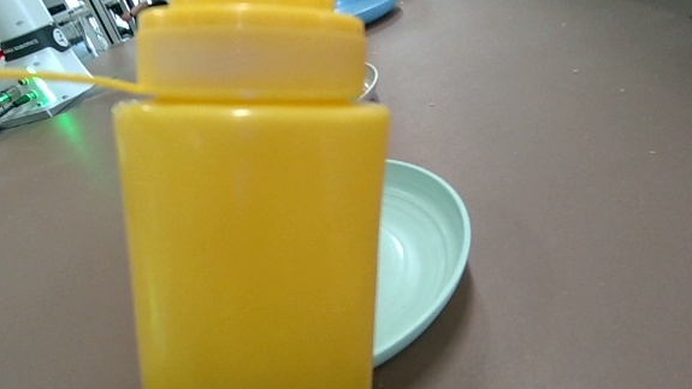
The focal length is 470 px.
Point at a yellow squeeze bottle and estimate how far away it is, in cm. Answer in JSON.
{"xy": [252, 158], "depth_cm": 7.6}
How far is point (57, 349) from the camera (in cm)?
31.0
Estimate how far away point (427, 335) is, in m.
0.230
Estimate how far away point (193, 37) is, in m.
0.077
